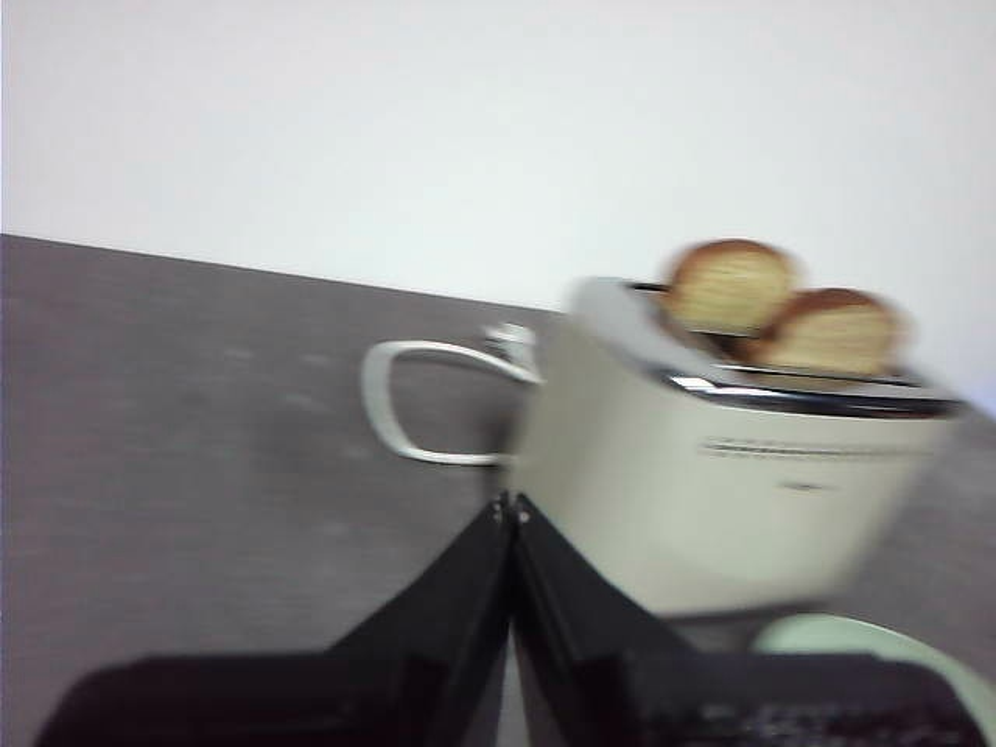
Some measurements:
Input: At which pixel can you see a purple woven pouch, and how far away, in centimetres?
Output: I'd need a view that shows the purple woven pouch, and this one doesn't.
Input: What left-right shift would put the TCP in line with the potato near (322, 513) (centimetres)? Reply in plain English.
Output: No potato in view, so I can't say.
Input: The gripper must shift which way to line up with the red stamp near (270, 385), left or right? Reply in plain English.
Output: I don't see any red stamp in this image.
